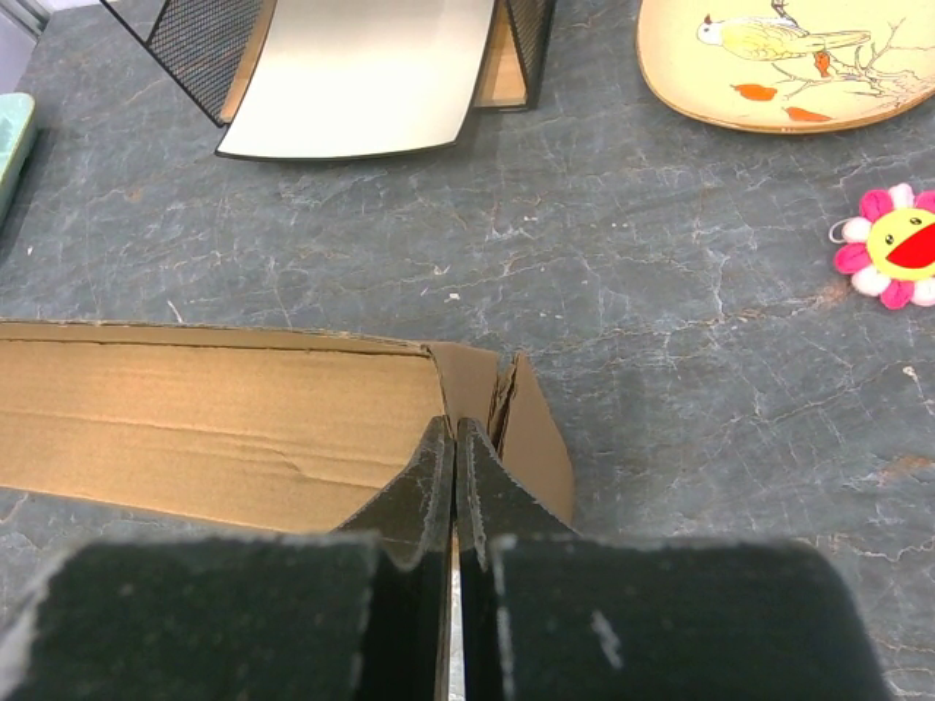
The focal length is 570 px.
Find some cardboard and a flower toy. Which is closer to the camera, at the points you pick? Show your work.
Cardboard: pixel (238, 427), depth ≈ 19.1 cm
Flower toy: pixel (887, 251), depth ≈ 30.4 cm
Depths: 19.1 < 30.4
Answer: cardboard
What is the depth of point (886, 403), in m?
0.30
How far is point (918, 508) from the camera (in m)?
0.28
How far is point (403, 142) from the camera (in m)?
0.41
